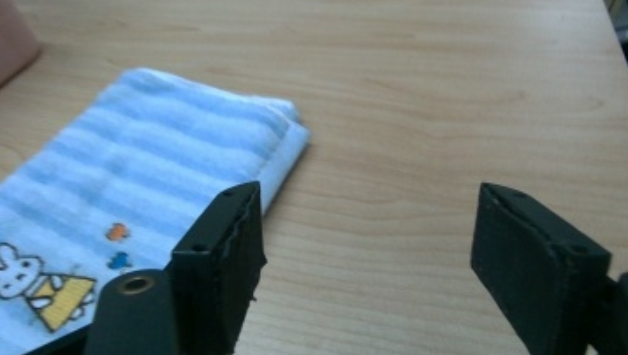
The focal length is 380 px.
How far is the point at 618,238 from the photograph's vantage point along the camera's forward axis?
0.157 metres

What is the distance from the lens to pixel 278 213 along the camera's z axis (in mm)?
190

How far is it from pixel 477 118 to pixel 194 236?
0.620 ft

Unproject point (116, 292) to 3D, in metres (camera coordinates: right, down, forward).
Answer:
(-0.033, 0.019, 0.065)

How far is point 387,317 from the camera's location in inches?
5.89

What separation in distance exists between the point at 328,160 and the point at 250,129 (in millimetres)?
44

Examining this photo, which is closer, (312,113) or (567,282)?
(567,282)

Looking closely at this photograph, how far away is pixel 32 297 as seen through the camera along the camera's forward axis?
0.161 metres

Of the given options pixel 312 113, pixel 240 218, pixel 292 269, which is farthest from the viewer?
pixel 312 113

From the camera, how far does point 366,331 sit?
0.147 m

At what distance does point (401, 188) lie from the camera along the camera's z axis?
0.622ft

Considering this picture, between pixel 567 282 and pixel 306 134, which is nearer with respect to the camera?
pixel 567 282

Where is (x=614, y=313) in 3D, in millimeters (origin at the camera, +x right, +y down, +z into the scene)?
(51, 23, 61)

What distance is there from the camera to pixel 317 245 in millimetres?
175

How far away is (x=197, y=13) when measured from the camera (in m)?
0.343

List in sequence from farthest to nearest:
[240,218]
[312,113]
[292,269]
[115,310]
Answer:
[312,113] → [292,269] → [240,218] → [115,310]

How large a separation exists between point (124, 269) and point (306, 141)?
4.19 inches

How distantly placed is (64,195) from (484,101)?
0.760ft

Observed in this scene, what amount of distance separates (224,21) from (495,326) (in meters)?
0.300

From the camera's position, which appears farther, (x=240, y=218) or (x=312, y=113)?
(x=312, y=113)

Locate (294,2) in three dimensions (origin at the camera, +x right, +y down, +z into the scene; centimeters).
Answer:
(-1.6, -15.2, 33.4)

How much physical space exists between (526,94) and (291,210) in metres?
0.158

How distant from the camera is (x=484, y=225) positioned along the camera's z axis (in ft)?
0.302
